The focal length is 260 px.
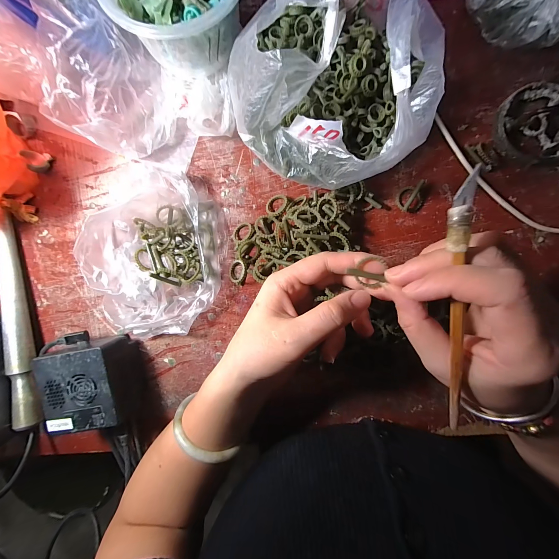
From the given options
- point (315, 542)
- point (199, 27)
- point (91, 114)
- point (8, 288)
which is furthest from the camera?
point (8, 288)

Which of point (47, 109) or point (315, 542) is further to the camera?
point (47, 109)

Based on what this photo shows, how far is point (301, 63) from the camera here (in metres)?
0.153

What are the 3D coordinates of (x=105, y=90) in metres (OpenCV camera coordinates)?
(-0.147, -0.160, 0.218)

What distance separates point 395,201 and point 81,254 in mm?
297

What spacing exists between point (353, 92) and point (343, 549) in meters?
0.312

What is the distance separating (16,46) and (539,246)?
493 millimetres

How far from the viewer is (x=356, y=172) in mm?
193

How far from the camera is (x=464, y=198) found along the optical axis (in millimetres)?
130

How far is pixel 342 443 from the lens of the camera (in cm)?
21.0

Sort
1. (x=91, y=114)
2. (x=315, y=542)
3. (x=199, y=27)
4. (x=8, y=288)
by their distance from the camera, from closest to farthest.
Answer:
(x=315, y=542) < (x=199, y=27) < (x=91, y=114) < (x=8, y=288)

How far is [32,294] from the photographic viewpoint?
0.933 ft

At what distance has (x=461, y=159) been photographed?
0.785ft

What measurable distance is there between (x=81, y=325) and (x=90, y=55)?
0.833 feet

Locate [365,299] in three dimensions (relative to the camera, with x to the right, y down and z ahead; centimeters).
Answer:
(5.9, 1.4, 17.6)

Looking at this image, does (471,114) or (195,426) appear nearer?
(195,426)

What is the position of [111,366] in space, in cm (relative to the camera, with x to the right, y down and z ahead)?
(-15.7, 8.1, 24.1)

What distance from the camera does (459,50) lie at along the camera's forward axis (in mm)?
238

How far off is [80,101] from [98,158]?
7.0cm

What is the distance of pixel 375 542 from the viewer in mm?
158

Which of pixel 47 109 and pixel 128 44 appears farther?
pixel 128 44

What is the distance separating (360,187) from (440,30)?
10.8 centimetres

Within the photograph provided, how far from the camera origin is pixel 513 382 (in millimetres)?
136
